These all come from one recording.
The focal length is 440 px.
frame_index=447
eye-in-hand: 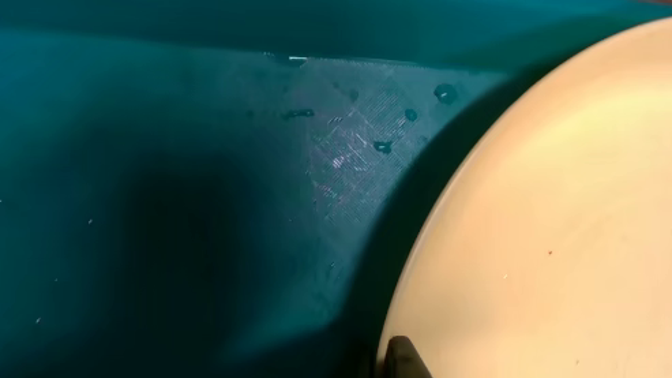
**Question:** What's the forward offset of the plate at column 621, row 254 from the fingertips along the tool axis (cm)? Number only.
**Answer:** 3.0

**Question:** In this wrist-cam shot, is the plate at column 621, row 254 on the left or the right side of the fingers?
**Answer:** right

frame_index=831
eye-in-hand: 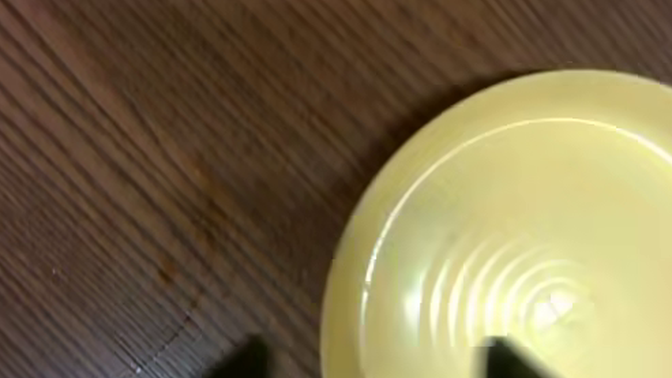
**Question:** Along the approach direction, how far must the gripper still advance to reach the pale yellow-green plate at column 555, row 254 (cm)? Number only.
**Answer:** 6.4

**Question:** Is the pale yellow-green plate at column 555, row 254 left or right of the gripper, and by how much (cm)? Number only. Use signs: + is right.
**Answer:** +6.5

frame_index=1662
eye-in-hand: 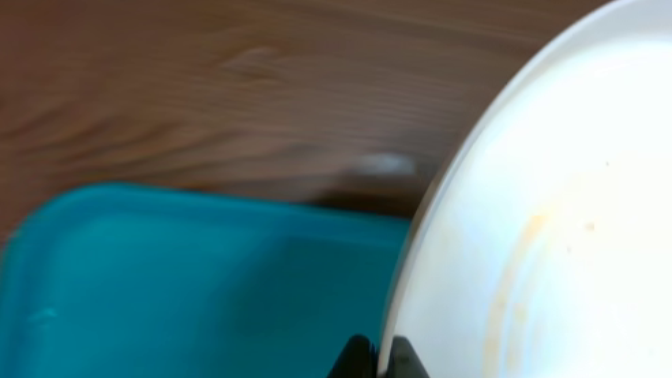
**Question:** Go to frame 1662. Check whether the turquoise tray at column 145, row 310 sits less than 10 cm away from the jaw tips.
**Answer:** no

